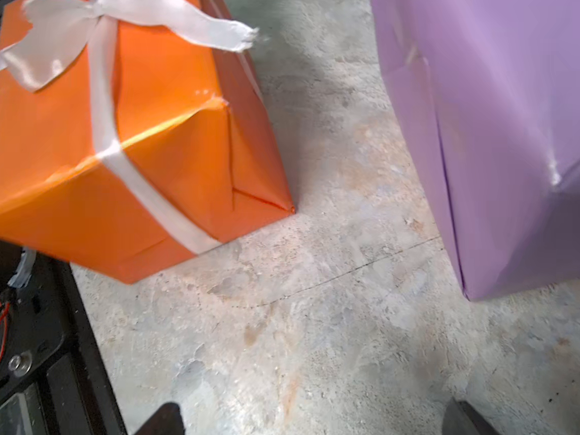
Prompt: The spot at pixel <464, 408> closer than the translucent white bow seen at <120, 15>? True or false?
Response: true

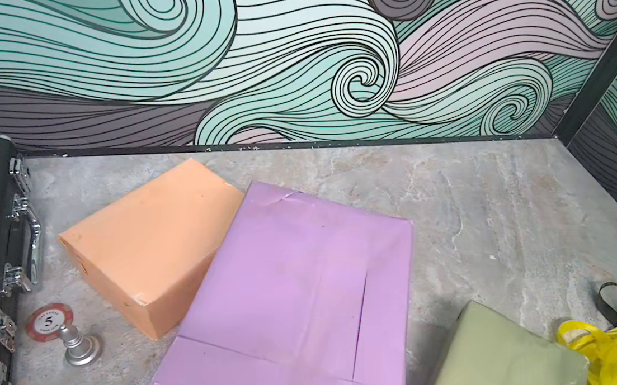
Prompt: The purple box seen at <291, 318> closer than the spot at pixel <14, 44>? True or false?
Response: true

